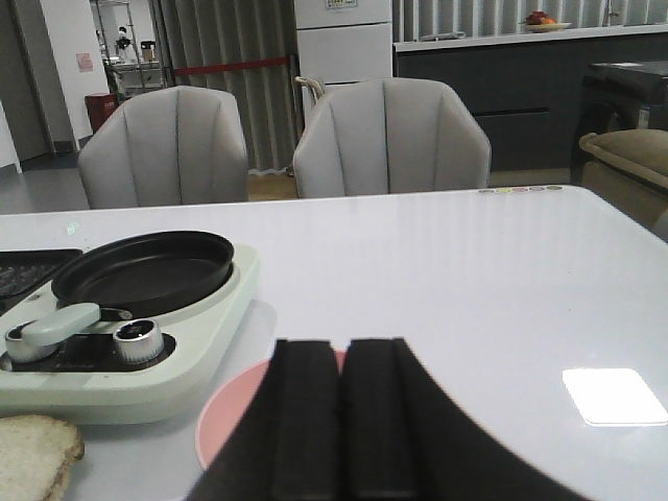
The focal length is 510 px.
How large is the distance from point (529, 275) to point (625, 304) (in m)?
0.10

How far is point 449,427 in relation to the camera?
0.267 ft

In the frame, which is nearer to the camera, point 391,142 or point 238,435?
point 238,435

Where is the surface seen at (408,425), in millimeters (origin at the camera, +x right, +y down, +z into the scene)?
(13, 31, 86)

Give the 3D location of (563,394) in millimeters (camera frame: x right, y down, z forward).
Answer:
(181, 121, 404)

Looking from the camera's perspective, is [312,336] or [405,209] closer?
[312,336]

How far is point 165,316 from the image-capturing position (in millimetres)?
442

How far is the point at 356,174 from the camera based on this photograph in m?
1.35

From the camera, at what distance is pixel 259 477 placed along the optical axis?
0.07m

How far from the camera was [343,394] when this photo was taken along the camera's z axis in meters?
0.10

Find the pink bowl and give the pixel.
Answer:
(235, 416)

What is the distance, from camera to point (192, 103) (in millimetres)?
1498

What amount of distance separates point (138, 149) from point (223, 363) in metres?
1.20

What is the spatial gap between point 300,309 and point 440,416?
0.48 meters

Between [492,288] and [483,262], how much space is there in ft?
0.23

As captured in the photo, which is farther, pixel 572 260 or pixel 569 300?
pixel 572 260

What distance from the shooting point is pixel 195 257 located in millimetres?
572

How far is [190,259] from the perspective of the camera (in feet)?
1.88
